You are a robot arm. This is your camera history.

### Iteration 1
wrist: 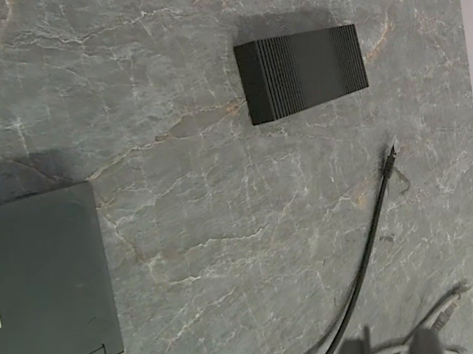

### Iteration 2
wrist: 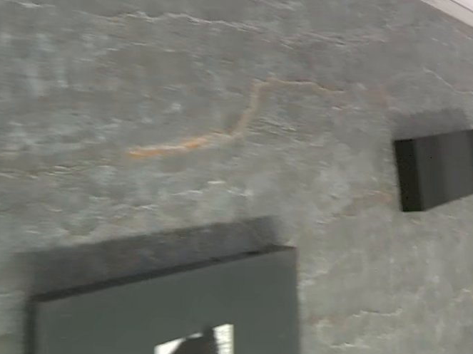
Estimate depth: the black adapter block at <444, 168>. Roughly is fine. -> That's 455 millimetres.
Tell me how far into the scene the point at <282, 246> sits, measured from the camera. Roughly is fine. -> I'd estimate 374 millimetres.
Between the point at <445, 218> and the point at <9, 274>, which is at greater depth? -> The point at <445, 218> is further away.
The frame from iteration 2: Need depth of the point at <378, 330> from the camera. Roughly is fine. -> About 440 millimetres.
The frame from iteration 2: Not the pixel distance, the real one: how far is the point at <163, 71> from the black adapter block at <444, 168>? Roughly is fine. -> Close to 281 millimetres.
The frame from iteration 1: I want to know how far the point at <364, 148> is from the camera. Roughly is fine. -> Roughly 521 millimetres.
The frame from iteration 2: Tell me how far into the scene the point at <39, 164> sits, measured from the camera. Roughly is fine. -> Roughly 317 millimetres.
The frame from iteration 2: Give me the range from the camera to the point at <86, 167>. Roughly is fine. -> 327 millimetres from the camera.
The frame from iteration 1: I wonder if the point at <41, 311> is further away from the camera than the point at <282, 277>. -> No
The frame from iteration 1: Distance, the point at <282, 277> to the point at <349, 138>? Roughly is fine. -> roughly 153 millimetres
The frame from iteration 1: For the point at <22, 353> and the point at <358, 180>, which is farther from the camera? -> The point at <358, 180> is further away.
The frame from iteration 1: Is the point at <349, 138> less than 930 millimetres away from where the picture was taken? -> Yes
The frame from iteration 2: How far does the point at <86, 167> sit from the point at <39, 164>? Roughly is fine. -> roughly 23 millimetres
